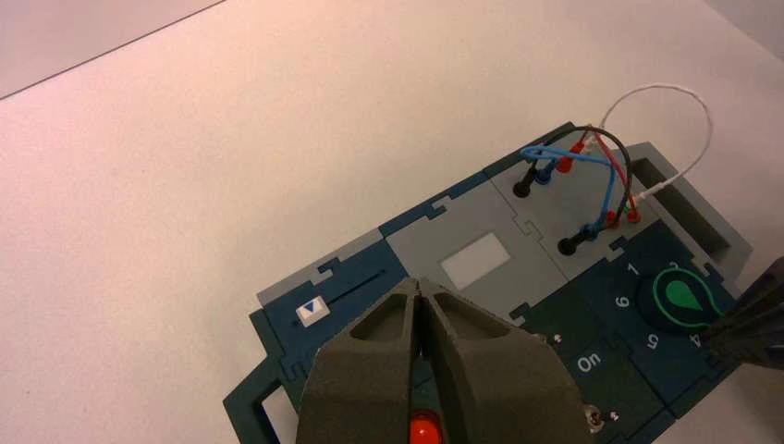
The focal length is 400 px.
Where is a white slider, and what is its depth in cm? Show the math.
Pixel: (312, 311)
Edges: (300, 319), (325, 303)
Size in pixels = sqrt((325 - 300)**2 + (319 - 303)**2) = 30 px
Actual size ~ 1.9 cm
Distance from the camera = focal length * actual size / size in pixels = 400 * 1.9 / 30 = 25.3 cm
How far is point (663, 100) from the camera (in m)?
0.47
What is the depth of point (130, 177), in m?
0.40
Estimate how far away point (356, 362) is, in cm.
7.9
